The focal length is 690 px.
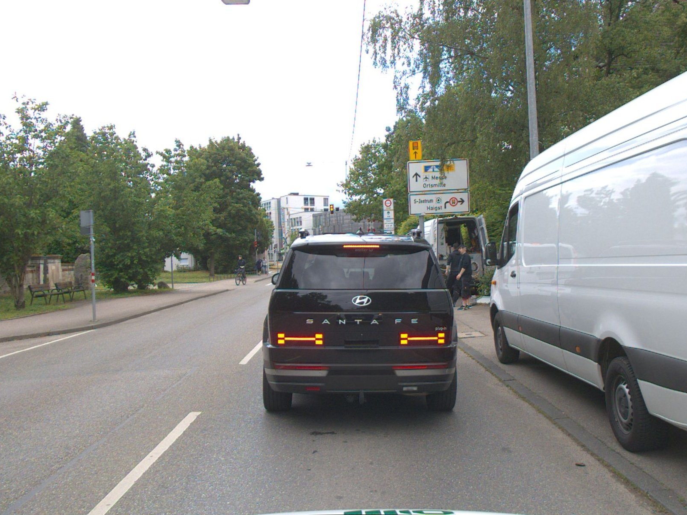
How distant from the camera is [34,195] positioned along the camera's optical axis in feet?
71.6

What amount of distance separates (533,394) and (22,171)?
60.7ft

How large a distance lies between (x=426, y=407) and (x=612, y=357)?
1700 millimetres

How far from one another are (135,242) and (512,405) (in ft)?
92.2

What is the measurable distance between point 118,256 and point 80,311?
9114 millimetres

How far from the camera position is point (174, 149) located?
34672 millimetres

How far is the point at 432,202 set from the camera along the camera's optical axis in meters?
22.9

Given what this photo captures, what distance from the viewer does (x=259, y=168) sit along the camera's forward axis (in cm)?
6025

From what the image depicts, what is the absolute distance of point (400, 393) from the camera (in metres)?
6.00

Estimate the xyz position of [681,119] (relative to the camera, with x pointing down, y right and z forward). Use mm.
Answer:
(-855, 2199, 4443)

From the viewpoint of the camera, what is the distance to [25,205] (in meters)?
23.3

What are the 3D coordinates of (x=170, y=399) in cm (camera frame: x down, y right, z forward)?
(145, -184, 747)

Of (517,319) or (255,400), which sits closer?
(255,400)

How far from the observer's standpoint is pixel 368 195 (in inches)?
2453

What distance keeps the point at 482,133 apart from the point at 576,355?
44.5ft

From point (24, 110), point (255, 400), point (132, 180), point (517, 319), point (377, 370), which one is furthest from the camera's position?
point (132, 180)

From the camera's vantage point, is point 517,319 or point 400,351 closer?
point 400,351

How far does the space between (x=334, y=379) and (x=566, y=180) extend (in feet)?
9.67

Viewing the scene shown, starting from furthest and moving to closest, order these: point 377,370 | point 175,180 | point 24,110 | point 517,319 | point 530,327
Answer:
1. point 175,180
2. point 24,110
3. point 517,319
4. point 530,327
5. point 377,370

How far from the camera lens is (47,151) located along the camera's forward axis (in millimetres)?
23949

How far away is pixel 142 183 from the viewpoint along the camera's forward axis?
32623 mm

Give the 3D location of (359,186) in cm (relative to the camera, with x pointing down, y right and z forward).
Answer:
(-646, 154, 6560)

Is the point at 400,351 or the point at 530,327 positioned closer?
the point at 400,351
